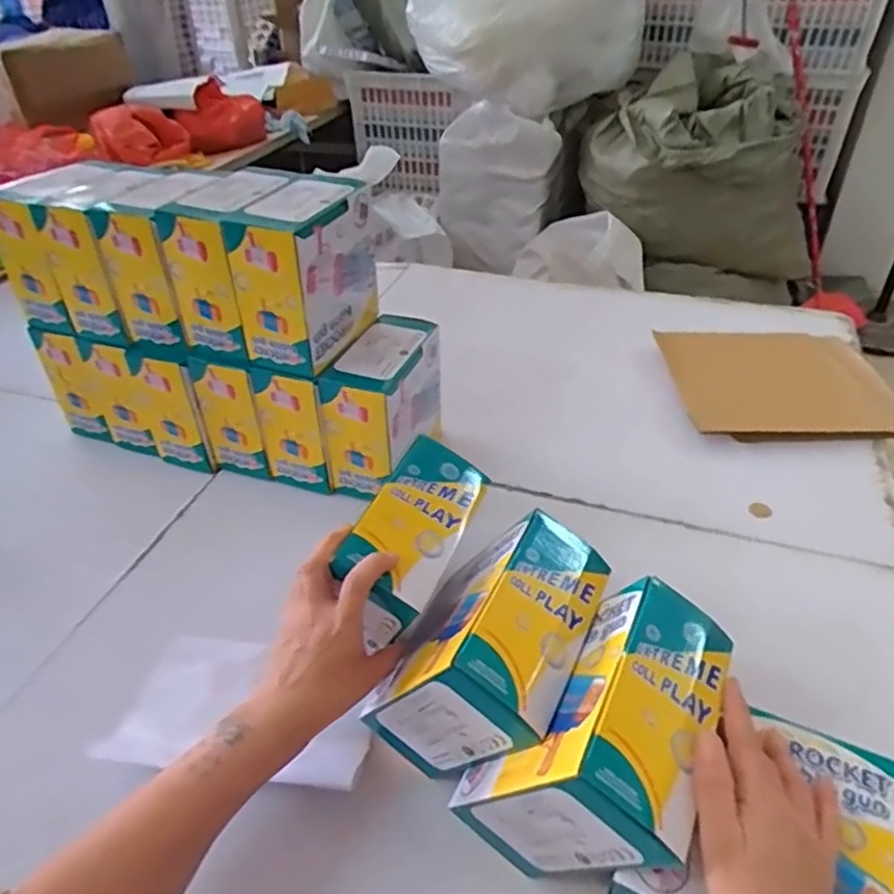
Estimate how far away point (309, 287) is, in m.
0.673
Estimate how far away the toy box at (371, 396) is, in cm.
79.7
